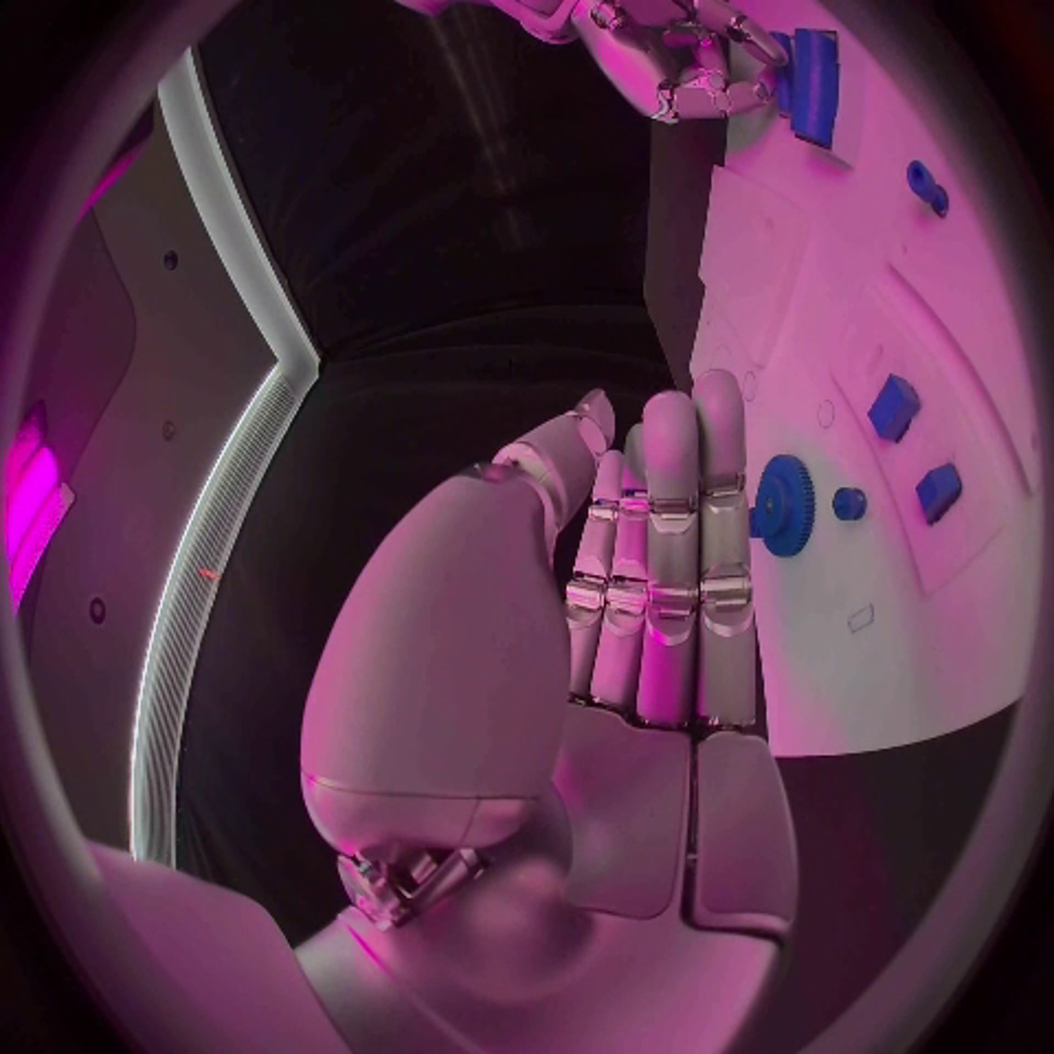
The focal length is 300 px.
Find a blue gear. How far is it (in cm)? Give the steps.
Location: (785, 503)
Edges: (782, 455), (782, 556)
Span in pixels = 556 − 455 = 101 px
True span ≈ 5.9 cm
Depth = focal length × true span / span in pixels = 300 × 5.9 / 101 = 17.5 cm
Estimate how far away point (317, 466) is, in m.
0.972
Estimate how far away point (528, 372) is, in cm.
84.4
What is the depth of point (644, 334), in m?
0.791
